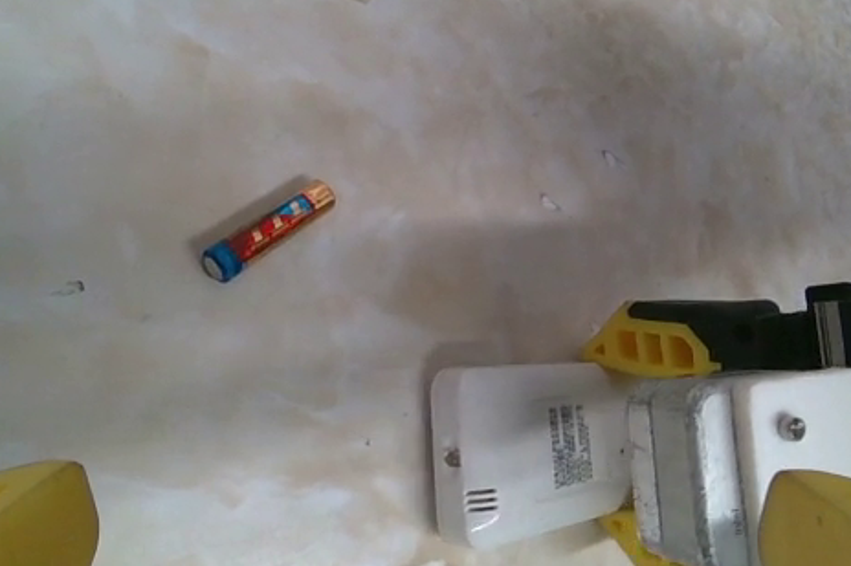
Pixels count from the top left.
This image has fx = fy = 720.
Going straight to the battery at (266, 229) from the remote at (518, 482), does the wrist move toward the image's right or left side?
left
If a sheet slid horizontally across the camera's lens and covered the battery at (266, 229) before the remote at (518, 482), which side did it come in from, left or right?
left
